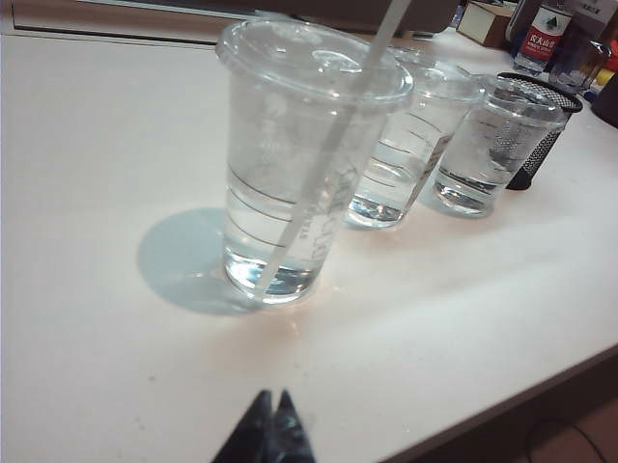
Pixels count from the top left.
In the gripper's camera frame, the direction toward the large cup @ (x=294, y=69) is up.
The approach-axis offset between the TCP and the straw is 158 mm.
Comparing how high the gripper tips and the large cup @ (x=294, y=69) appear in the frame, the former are lower.
